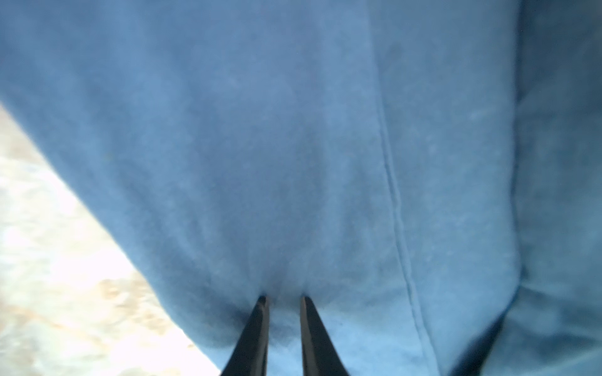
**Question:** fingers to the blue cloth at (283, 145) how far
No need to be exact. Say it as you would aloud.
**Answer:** seven centimetres

